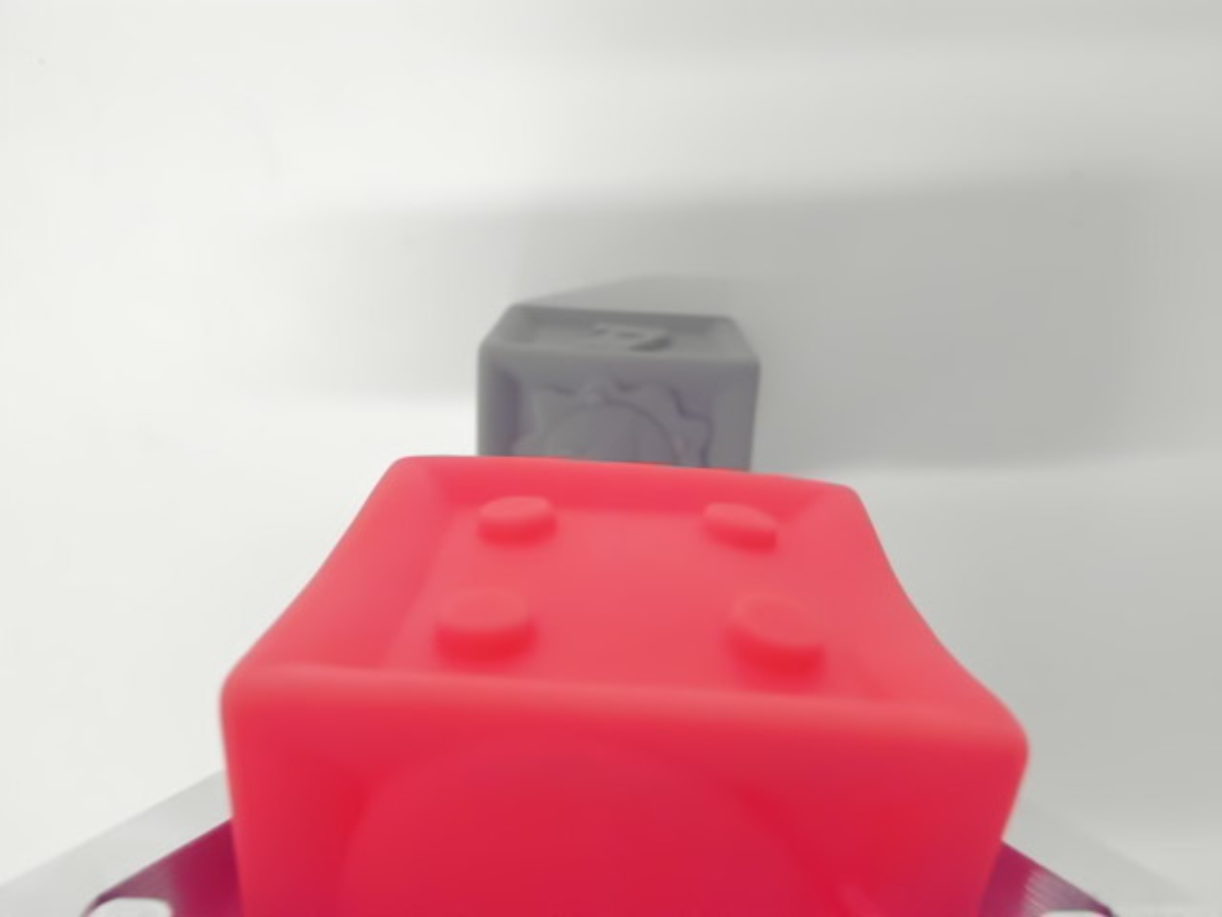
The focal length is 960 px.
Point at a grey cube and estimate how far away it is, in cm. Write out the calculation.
Pixel: (579, 383)
Edge pixels: (480, 377), (755, 393)
Apparent size = √((755 − 480)² + (393 − 377)²) = 275 px
Real size ≈ 5.3 cm
Depth = focal length × real size ÷ apparent size = 960 × 5.3 ÷ 275 = 18.5 cm
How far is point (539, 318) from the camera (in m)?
0.227
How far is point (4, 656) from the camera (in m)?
0.263
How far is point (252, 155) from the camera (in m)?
0.225
